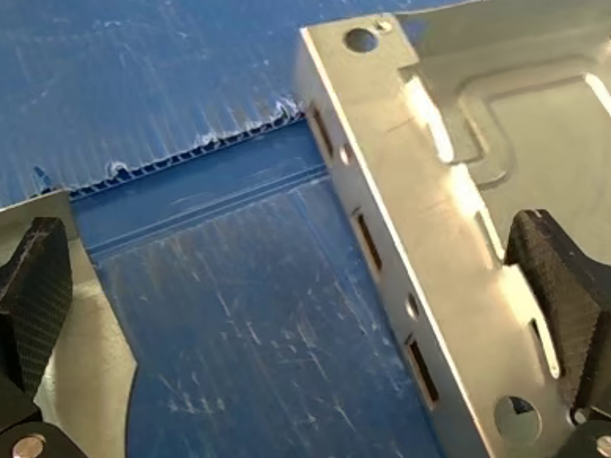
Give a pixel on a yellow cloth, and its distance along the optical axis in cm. no yellow cloth visible
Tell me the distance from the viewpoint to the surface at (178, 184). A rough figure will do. 17 cm
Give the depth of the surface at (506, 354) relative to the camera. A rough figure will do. 14 cm
